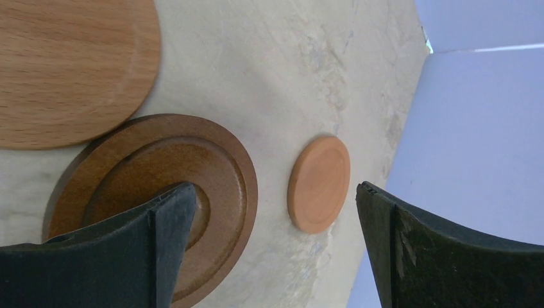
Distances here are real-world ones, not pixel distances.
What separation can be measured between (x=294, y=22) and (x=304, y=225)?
6.30 inches

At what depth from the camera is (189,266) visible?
15.8 centimetres

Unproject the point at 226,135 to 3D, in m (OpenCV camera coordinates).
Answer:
(-0.029, -0.013, 0.158)

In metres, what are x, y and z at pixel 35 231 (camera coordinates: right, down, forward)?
(-0.096, 0.029, 0.109)

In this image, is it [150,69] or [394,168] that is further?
[394,168]

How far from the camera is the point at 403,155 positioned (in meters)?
0.420

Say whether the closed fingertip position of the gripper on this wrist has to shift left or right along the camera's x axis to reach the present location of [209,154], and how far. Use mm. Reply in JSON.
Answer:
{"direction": "left", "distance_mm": 35}

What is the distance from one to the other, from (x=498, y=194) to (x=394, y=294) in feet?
1.064

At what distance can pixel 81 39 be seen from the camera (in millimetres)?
108

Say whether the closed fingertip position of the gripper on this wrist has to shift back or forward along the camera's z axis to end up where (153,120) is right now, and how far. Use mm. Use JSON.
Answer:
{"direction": "back", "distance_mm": 22}

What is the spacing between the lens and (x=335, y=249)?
0.995 feet

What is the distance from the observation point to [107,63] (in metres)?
0.116

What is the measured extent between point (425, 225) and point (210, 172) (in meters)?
0.108

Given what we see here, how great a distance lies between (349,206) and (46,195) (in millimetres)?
269

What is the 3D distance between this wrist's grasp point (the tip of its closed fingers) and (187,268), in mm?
68

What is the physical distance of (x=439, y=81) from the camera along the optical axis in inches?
17.13

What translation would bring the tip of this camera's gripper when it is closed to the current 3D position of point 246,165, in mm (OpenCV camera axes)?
(-17, -11, 24)

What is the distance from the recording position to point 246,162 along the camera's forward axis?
0.567ft

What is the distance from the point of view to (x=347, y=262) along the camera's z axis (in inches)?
13.19

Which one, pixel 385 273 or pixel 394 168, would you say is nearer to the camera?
pixel 385 273

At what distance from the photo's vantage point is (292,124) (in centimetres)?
21.3

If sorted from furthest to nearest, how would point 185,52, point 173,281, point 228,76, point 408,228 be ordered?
point 228,76
point 185,52
point 173,281
point 408,228

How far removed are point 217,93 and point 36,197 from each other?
3.74 inches

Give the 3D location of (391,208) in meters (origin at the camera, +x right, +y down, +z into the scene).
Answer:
(0.043, 0.019, 0.105)

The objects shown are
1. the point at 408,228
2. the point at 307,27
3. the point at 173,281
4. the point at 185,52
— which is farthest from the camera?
the point at 307,27

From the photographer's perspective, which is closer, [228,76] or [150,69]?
[150,69]

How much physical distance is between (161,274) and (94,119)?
2.72 inches
